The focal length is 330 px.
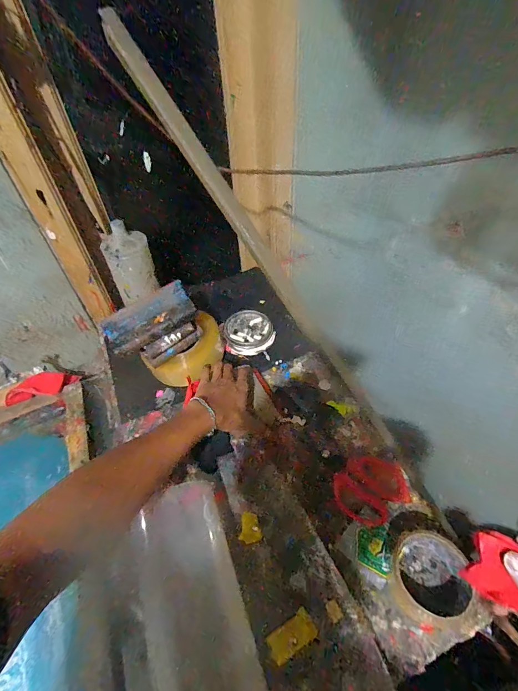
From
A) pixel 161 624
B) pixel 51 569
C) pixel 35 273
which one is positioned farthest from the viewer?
pixel 35 273

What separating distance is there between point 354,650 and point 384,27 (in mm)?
885

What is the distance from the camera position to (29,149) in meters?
0.510

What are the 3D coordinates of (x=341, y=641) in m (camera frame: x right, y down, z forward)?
(0.094, 0.335, 0.377)

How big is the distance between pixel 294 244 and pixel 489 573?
74.8 centimetres

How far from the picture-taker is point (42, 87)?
518mm

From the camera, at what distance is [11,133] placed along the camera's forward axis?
485 mm

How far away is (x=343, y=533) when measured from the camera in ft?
1.480

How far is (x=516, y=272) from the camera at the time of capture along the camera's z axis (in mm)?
567

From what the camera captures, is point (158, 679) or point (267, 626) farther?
point (267, 626)

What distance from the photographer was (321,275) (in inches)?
35.52

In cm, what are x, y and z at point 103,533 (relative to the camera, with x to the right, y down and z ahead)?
(-13.9, 16.8, 29.9)

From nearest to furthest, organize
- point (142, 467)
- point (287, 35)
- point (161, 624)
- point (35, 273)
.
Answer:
point (142, 467) < point (161, 624) < point (287, 35) < point (35, 273)

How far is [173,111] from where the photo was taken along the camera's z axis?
531 millimetres

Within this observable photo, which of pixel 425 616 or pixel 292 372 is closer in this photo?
pixel 425 616

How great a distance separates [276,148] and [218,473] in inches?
24.81

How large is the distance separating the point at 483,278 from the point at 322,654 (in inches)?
25.05

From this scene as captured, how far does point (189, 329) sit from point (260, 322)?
161 millimetres

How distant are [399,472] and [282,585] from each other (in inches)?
8.84

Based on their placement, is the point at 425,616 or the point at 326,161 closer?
the point at 425,616

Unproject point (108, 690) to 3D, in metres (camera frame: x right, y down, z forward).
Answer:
(-0.163, 0.375, 0.363)

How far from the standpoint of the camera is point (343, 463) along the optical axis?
51.6cm

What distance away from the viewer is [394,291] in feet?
2.657
